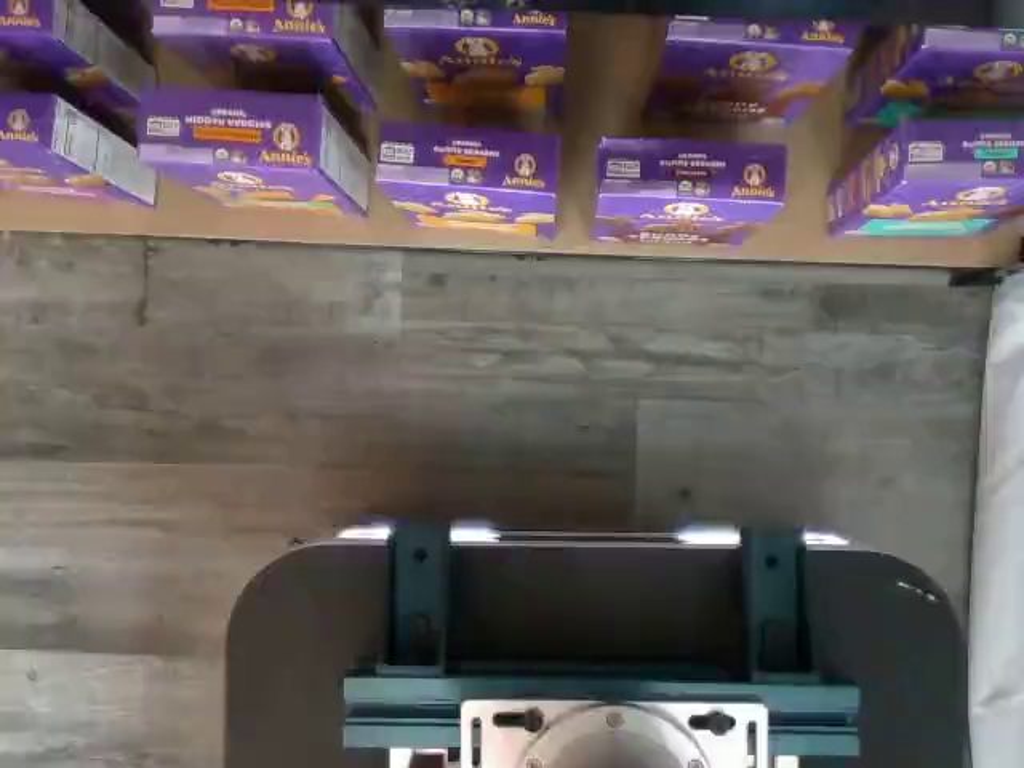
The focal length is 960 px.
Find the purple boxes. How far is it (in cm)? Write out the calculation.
Location: (468, 178)
Endpoints: (378, 168), (556, 184)
Size in the image = sqrt((556 - 378)**2 + (184 - 168)**2) = 179 px
Real size ~ 13.7 cm
Distance = focal length * real size / size in the image = 960 * 13.7 / 179 = 73.5 cm
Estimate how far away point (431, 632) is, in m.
0.639
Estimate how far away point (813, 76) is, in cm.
78.5
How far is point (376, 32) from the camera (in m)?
0.915
